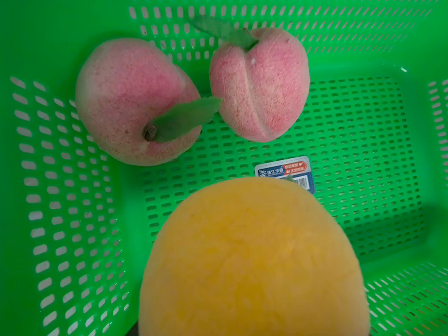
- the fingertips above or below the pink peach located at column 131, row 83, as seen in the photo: Below.
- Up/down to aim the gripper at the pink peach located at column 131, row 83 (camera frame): Up.
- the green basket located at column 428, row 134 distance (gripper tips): 267 millimetres.
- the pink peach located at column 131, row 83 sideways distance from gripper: Left by 56 millimetres.
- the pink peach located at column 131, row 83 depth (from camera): 114 millimetres.
